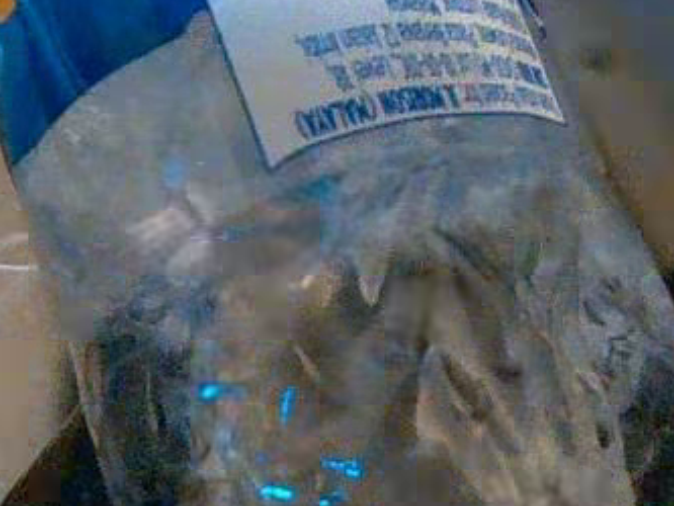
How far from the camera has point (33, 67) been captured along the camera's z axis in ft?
0.227

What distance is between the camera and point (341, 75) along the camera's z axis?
6.3 centimetres

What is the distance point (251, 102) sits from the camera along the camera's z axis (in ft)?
0.201

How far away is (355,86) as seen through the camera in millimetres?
63

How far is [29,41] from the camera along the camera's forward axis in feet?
0.228

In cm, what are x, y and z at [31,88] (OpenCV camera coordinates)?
(-2.6, -1.4, 6.9)

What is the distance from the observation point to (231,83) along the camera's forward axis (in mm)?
62

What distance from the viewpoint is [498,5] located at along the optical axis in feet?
0.246

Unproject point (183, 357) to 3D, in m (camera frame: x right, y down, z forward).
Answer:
(-0.012, 0.008, 0.064)

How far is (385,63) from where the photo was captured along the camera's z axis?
0.212ft
